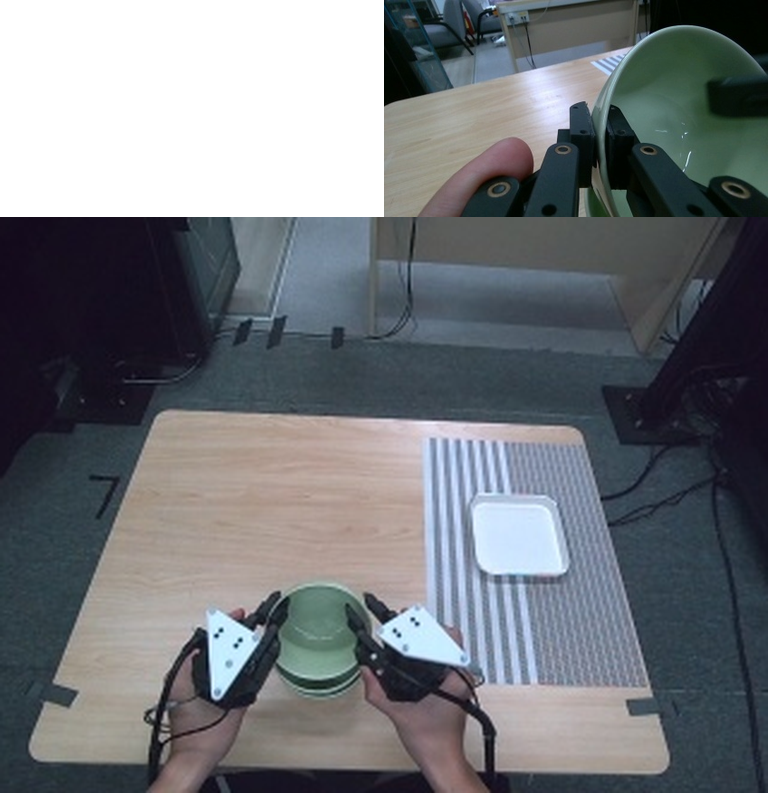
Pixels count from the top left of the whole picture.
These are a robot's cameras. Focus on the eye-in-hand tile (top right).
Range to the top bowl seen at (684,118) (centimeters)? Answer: about 15.4 cm
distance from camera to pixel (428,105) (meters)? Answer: about 0.419 m
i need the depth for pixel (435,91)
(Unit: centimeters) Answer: about 143.5 cm
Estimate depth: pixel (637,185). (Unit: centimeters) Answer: about 6.7 cm
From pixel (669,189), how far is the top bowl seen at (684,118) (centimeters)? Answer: about 11.9 cm
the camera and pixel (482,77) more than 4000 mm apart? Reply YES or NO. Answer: NO
